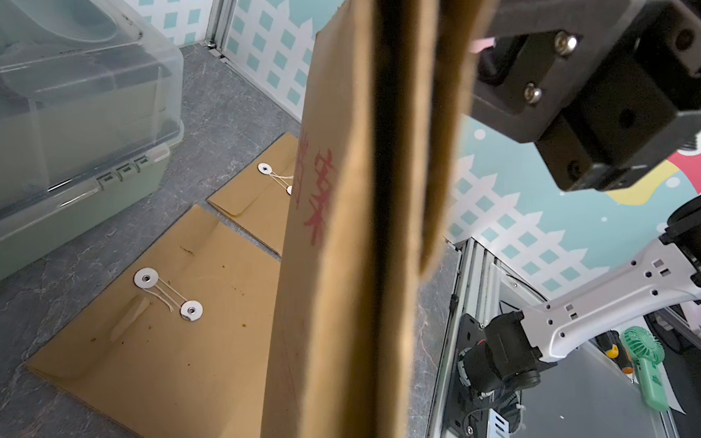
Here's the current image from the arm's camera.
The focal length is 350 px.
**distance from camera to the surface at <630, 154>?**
12.0 cm

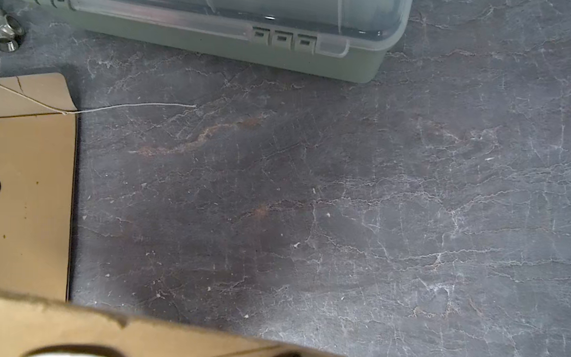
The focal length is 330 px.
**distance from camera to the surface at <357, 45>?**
27.4 cm

